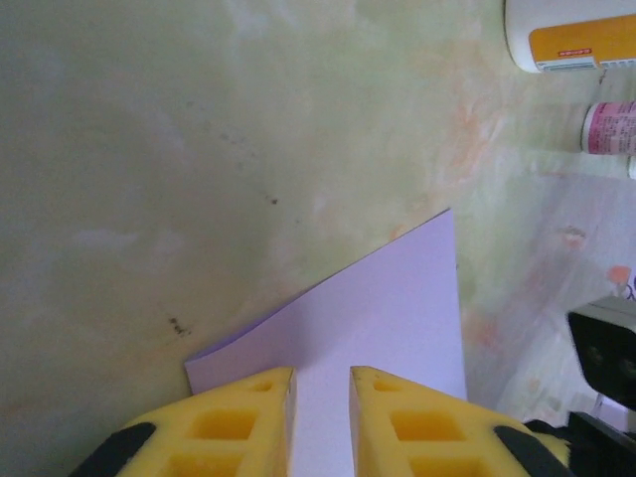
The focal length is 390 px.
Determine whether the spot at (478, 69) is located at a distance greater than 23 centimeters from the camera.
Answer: No.
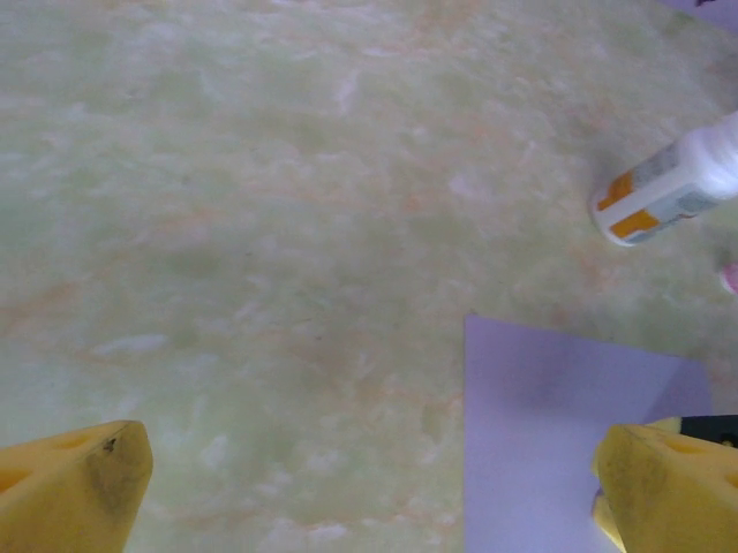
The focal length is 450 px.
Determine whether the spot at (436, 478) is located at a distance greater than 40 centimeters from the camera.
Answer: No.
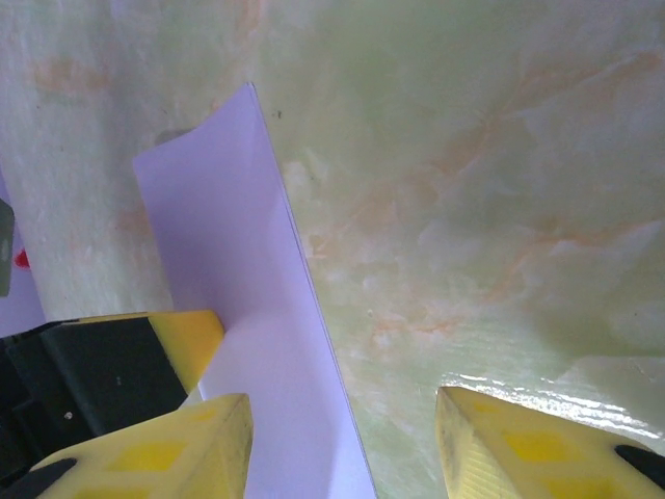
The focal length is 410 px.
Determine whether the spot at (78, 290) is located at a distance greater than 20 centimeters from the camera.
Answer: Yes.
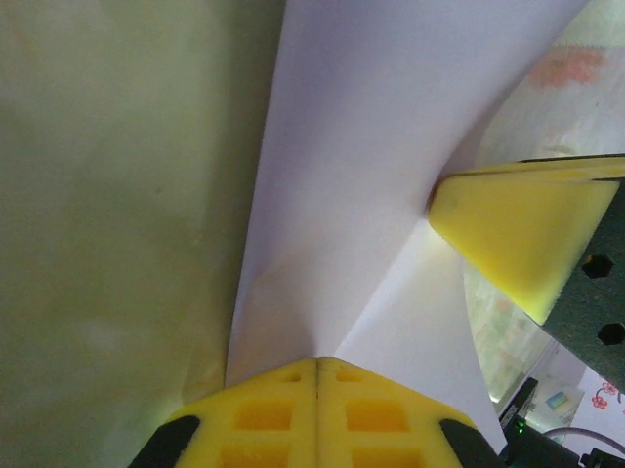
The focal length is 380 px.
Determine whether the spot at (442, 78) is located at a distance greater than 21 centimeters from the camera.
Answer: No.
